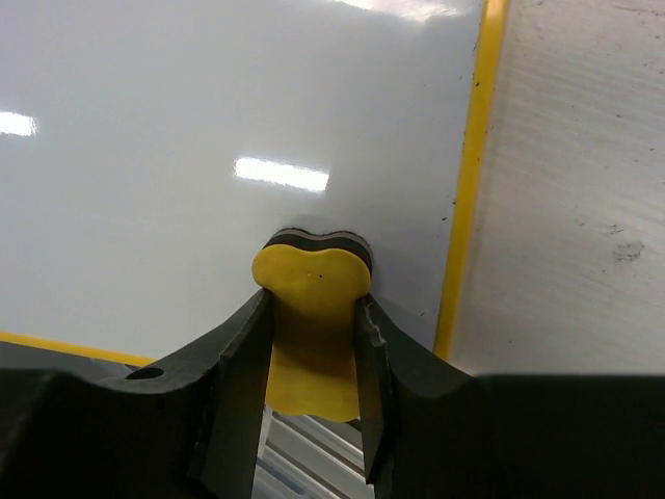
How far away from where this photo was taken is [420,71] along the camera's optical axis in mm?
127

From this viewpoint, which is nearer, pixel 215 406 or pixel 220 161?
pixel 215 406

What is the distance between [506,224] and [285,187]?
0.266 ft

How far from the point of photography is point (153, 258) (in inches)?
7.06

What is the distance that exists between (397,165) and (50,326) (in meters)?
0.193

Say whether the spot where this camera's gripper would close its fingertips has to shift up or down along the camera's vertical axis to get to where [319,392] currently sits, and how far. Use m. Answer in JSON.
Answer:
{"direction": "down", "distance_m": 0.035}

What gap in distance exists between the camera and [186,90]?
14.8 centimetres

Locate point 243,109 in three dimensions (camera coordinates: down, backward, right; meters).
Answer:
(-0.053, -0.148, -0.033)

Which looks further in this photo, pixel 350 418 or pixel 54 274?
pixel 54 274

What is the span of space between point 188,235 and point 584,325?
15.2cm

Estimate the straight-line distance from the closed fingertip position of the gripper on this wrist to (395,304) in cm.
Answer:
3.5

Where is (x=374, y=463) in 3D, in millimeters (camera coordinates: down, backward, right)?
(43, -85, 9)

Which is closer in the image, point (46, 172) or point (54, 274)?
point (46, 172)

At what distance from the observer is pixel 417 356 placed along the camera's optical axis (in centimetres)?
8.8

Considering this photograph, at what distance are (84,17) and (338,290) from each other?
13.3cm

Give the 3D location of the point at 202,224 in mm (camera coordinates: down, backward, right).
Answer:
(-13, -169, -54)

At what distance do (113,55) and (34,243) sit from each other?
0.098 meters

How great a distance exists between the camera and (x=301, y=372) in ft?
0.497

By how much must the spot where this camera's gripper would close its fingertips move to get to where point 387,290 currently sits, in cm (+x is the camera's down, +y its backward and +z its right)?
(-0.3, -1.4, 2.8)

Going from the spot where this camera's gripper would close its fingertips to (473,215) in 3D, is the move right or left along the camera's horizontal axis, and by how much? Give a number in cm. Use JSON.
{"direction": "right", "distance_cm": 5.3}

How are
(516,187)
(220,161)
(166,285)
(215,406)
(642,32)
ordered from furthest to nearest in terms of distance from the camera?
(166,285), (220,161), (516,187), (642,32), (215,406)

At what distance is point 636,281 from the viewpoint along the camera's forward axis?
0.118 metres

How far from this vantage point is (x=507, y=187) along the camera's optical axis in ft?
0.415

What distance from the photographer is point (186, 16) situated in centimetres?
13.8

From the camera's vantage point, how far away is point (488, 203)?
0.131m

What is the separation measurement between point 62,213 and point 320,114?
12.4cm

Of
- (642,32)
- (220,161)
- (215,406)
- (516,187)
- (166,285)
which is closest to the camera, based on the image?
(215,406)
